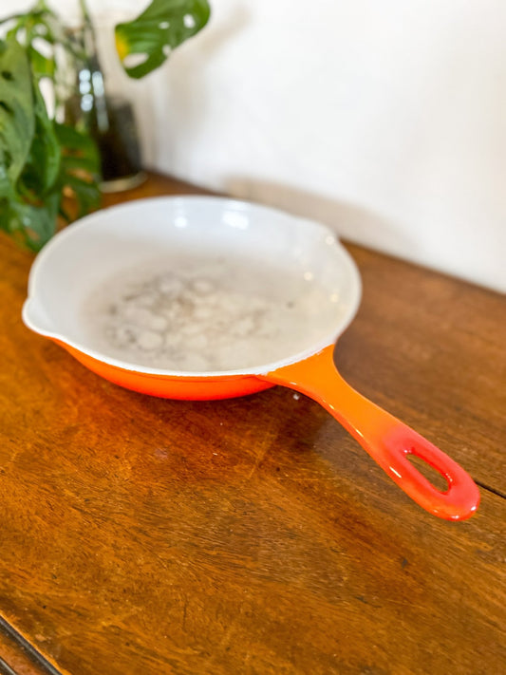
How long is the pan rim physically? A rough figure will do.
Around 23 centimeters.

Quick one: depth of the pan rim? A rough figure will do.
Around 59 centimeters.

